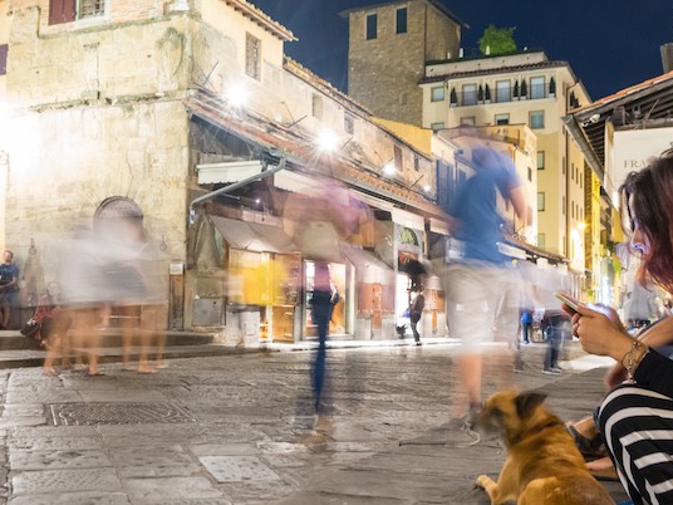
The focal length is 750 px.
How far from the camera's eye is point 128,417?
5557mm

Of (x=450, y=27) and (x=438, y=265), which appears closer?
(x=438, y=265)

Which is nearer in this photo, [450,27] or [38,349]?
[38,349]

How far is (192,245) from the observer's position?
17108mm

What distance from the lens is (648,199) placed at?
202 centimetres

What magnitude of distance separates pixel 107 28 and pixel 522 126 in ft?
94.1

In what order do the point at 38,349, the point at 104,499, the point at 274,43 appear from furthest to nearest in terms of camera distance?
the point at 274,43, the point at 38,349, the point at 104,499

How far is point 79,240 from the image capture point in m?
8.38

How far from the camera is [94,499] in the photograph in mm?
3250

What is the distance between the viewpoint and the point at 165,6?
17.9 metres

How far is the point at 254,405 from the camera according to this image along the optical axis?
256 inches

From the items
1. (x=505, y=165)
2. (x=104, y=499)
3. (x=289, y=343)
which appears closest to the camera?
(x=104, y=499)

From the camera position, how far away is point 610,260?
57408 mm

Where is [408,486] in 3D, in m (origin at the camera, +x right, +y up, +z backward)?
(0.31, -1.01, -3.27)

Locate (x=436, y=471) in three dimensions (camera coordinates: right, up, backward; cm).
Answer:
(47, -104, -360)

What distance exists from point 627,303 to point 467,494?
7.65 m

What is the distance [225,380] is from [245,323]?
27.0 feet

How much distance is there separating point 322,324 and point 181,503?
2114 mm

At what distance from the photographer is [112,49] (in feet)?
59.9

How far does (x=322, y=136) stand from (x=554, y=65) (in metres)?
29.2

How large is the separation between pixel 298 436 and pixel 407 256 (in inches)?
792

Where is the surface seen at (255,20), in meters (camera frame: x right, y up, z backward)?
(-2.17, 6.21, -20.12)

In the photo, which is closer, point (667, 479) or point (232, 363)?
point (667, 479)
